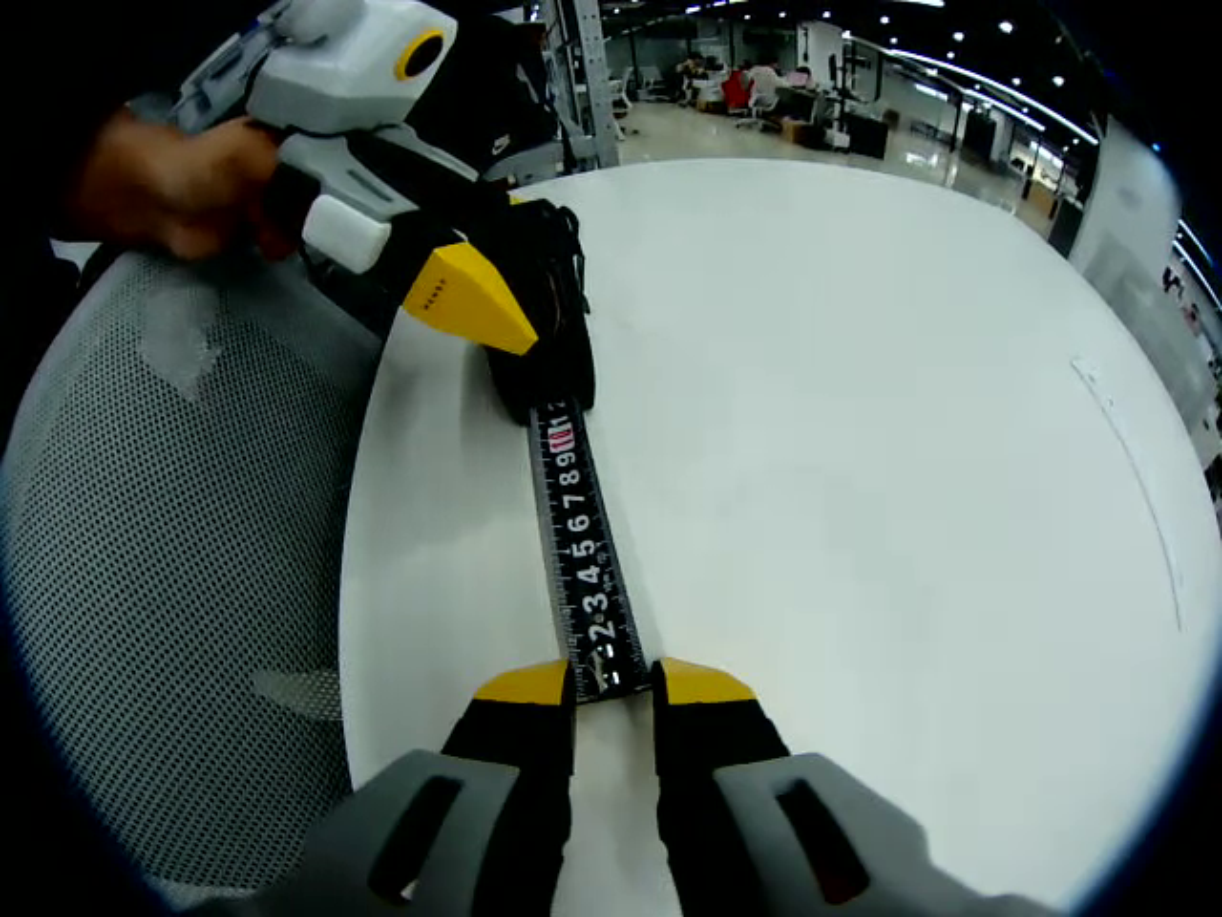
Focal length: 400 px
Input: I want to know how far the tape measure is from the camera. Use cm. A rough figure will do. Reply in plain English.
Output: The tape measure sits about 12 centimeters away.
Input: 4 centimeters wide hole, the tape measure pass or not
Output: Yes.
